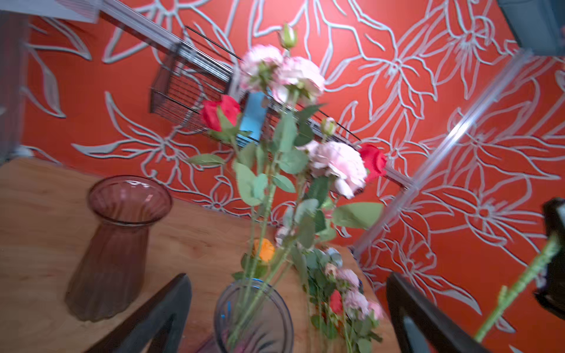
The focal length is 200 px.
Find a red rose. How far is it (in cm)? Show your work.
Pixel: (373, 157)
Edges: (370, 145), (377, 177)
Span in pixels = √((377 - 370)² + (177 - 145)²) = 33 px
True span ≈ 4.7 cm
Depth = focal length · true span / span in pixels = 200 · 4.7 / 33 = 28.5 cm
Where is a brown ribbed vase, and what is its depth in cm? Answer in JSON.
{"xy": [130, 201], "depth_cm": 30.8}
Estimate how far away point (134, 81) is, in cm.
47.9
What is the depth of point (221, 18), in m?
0.46
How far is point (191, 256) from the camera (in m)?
0.49
